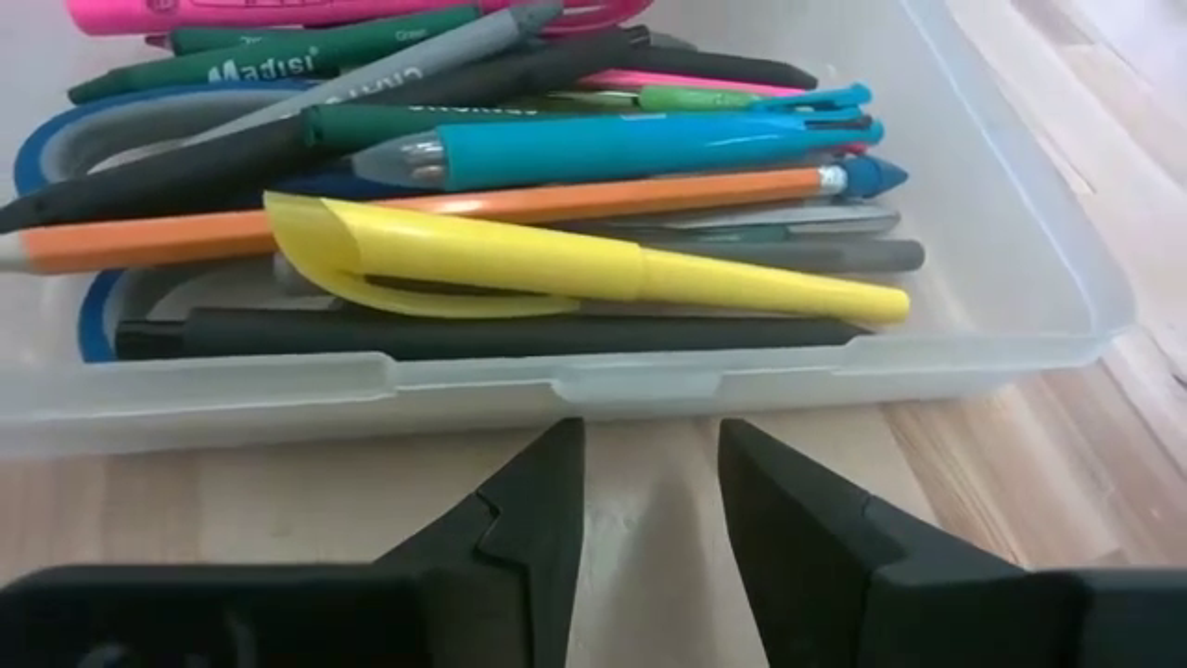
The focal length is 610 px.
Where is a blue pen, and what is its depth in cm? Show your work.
Pixel: (459, 158)
Endpoints: (616, 116), (622, 179)
Apparent span = √((622 − 616)² + (179 − 116)²) = 63 px
Actual span ≈ 1.2 cm
Depth = focal length × actual span ÷ apparent span = 610 × 1.2 ÷ 63 = 11.6 cm
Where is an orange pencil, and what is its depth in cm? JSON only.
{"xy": [88, 247], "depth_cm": 8.8}
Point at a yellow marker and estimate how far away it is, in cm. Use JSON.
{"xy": [344, 240], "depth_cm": 8.9}
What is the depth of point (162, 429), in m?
0.09
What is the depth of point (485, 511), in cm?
7.0
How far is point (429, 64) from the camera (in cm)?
12.0
